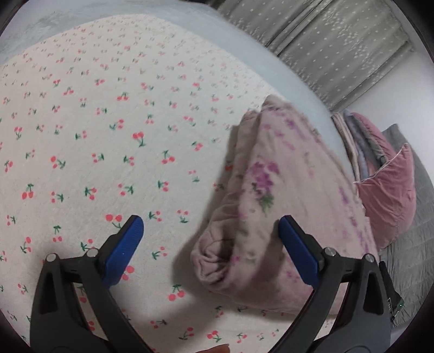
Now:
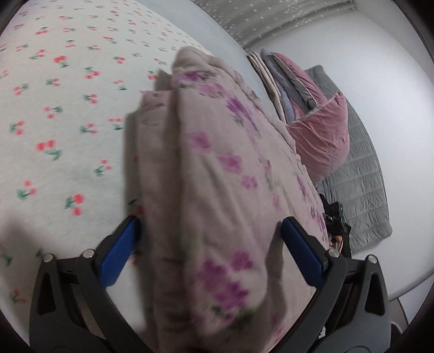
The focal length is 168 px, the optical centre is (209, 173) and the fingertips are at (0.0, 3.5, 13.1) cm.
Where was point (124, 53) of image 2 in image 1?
[232, 94]
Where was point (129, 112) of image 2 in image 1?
[235, 125]
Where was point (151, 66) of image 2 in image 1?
[249, 106]
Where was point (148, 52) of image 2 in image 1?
[247, 96]
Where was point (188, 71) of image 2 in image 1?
[268, 107]
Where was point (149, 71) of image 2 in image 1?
[248, 109]
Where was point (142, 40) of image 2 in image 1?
[243, 88]
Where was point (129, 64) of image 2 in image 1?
[236, 101]
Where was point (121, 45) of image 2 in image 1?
[229, 89]
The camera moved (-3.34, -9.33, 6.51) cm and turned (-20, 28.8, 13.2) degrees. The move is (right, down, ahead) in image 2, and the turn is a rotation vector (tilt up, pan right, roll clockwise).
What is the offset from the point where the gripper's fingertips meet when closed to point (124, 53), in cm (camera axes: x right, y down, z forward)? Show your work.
Match in image 1: (232, 94)
Lens distortion: too large to triangulate
Estimated depth ≈ 12.9 cm
Right of the camera ≈ -9.2 cm
Down from the camera ≈ -13.1 cm
Offset = (right, down, depth) - fingertips = (-9.2, -13.1, 12.9) - (0.0, 3.5, 13.1) = (-9.2, -16.6, -0.2) cm
Would the fingertips close on that exact spot? no
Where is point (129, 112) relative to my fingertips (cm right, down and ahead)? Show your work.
Match in image 1: (235, 125)
Lens distortion: significant, but it mostly cancels in the depth
With the camera's turn undone = (235, 125) rotated by (20, -28.8, -13.2) degrees = (120, 48)
Disparity in y = 48 - 112 = -64 px
Pixels from centre = 48 - 173 = -125 px
Depth = (focal length × move down - pixels from centre × move ahead) / disparity = (168 × (-9.33) - (-125) × 6.51) / (-64) = (-1567.44 - (-813.75)) / (-64) = -753.69 / (-64) = 11.8 cm
Right of the camera ≈ -6.5 cm
Down from the camera ≈ -5.0 cm
Offset = (right, down, depth) - fingertips = (-6.5, -5.0, 11.8) - (0.0, 3.5, 13.1) = (-6.5, -8.5, -1.3) cm
Would the fingertips close on that exact spot? no
